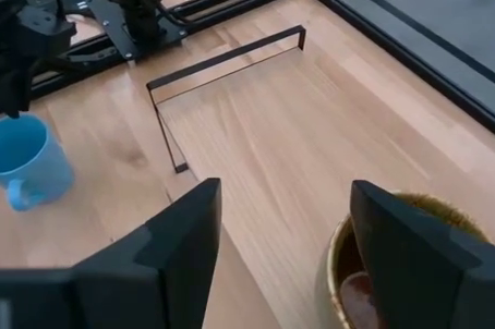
the brown mug @ (x=351, y=277) alignment move from the gripper's centerline: Right: 6.4 centimetres; down: 15.3 centimetres
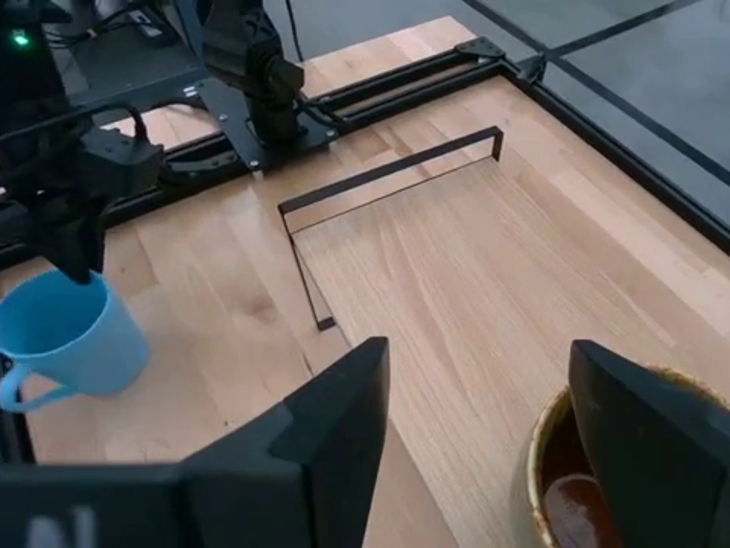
the brown mug @ (x=566, y=460) alignment move from the gripper's centerline: Right: 6.0 centimetres; down: 14.0 centimetres
